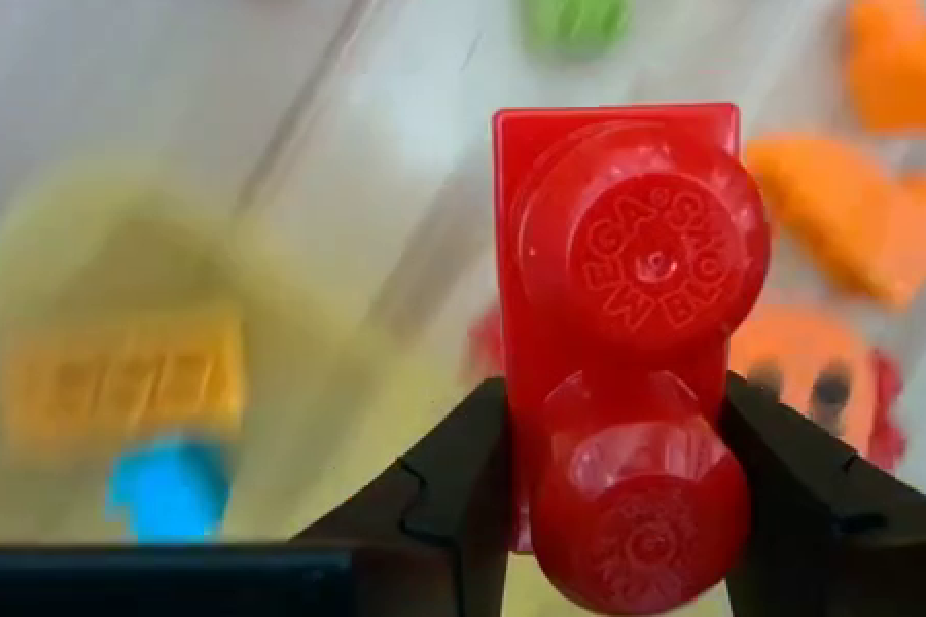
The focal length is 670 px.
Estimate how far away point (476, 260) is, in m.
0.25
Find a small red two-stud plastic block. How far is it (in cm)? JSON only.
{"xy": [626, 340], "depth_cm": 7.0}
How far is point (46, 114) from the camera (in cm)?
20.1
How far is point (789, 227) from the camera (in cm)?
28.7
